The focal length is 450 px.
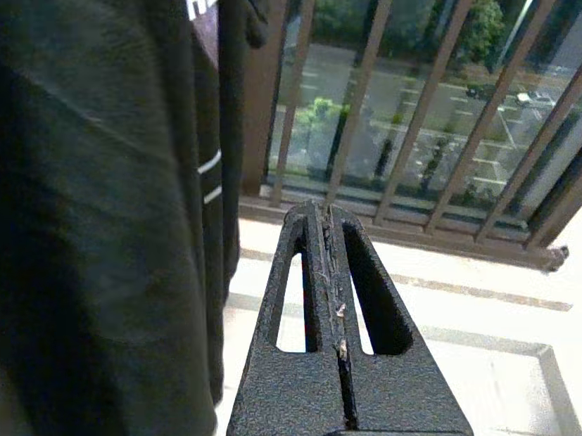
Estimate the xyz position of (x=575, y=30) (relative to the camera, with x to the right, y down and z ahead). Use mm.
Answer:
(487, -321, 796)

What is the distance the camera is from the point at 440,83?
0.865 m

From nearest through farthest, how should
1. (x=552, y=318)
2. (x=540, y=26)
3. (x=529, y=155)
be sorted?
(x=540, y=26), (x=529, y=155), (x=552, y=318)

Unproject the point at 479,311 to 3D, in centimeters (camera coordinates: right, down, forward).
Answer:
(48.6, 24.2, 118.1)

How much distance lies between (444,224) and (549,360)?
1.664 ft

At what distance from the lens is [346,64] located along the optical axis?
33.78 inches

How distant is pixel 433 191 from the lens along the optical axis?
1057mm

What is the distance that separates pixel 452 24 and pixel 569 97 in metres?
0.281

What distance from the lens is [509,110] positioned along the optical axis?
902mm

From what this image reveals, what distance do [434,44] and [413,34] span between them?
4.5 cm

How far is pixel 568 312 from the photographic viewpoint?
113.4cm

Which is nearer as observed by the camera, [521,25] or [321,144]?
[521,25]

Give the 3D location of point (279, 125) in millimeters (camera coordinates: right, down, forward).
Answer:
(-25, -197, 980)

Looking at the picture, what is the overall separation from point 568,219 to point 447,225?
266 millimetres

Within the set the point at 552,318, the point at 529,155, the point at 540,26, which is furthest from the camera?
the point at 552,318

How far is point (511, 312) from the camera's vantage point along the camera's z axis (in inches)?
46.13

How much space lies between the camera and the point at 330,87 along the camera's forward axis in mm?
895

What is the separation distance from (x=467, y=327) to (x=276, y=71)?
823mm

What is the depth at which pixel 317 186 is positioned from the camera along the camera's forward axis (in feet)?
3.581

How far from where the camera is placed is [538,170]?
1012 mm

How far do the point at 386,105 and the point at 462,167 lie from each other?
217 millimetres

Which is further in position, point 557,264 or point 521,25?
point 557,264
